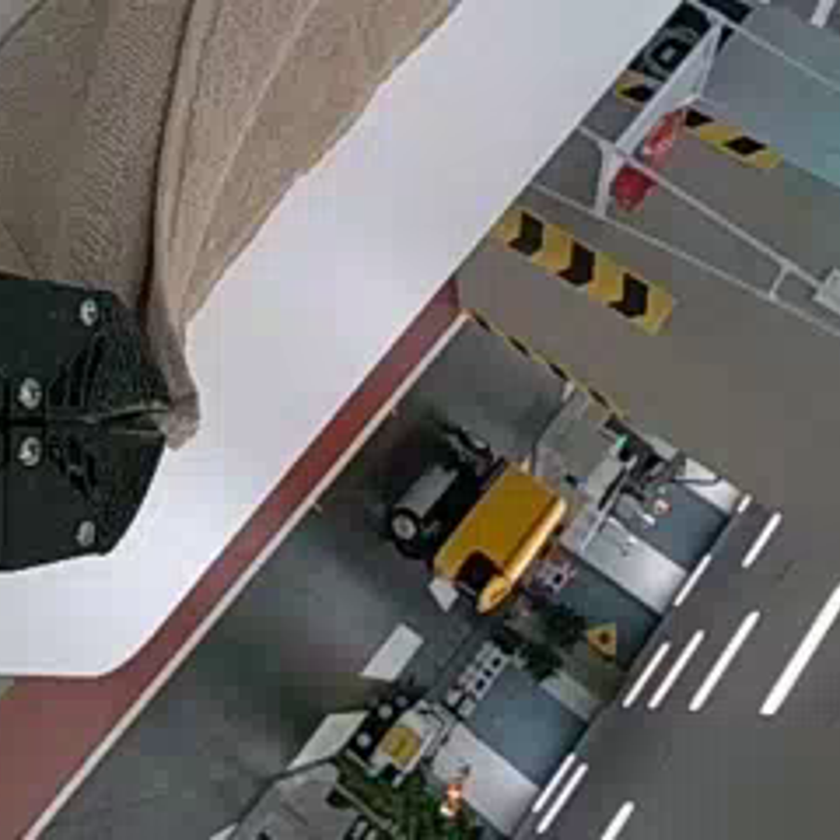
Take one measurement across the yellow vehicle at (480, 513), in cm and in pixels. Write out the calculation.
Real size ≈ 72.4 cm
Edges: (436, 572), (517, 466)
Apparent size = √((517 − 436)² + (572 − 466)²) = 133 px
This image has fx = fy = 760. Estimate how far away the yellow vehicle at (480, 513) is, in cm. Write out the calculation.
Distance = focal length × real size ÷ apparent size = 760 × 72.4 ÷ 133 = 413.7 cm
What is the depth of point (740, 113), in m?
2.389
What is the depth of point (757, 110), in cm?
237.6
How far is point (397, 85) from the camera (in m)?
0.466
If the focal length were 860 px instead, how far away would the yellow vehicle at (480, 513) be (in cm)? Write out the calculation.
Distance = focal length × real size ÷ apparent size = 860 × 72.4 ÷ 133 = 468.2 cm
